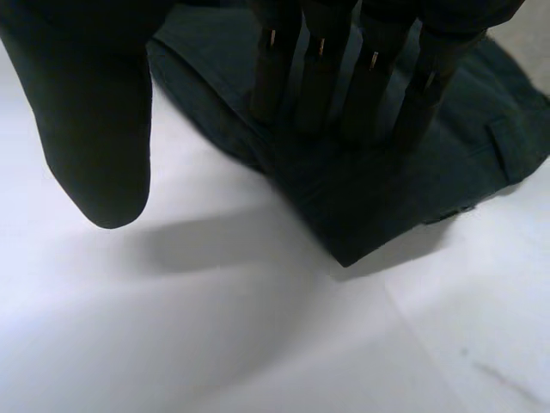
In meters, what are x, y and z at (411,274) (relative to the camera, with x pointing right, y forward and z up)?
(0.076, 0.185, -0.039)

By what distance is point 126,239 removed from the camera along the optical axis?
0.161m

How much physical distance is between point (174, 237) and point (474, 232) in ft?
0.601

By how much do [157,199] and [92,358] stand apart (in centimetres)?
7.8

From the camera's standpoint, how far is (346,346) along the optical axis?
0.504 feet

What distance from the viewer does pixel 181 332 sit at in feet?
0.470

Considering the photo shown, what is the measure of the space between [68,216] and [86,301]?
44 mm

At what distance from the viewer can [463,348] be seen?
165 mm

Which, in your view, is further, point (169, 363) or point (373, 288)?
point (373, 288)

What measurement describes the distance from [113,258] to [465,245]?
0.198m

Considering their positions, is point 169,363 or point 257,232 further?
point 257,232

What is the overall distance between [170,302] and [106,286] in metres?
0.029

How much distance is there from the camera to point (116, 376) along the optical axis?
0.132 meters

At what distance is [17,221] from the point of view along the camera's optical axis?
0.157m

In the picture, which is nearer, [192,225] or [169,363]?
[169,363]

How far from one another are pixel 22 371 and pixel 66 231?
0.059 meters

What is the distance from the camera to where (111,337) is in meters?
0.138

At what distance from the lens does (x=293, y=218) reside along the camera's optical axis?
185 millimetres

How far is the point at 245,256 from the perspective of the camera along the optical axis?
16.7 centimetres

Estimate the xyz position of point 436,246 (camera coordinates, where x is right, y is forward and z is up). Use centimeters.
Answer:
(9.7, 19.9, -2.5)

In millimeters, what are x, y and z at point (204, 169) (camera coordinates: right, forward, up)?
(-38, 191, 19)
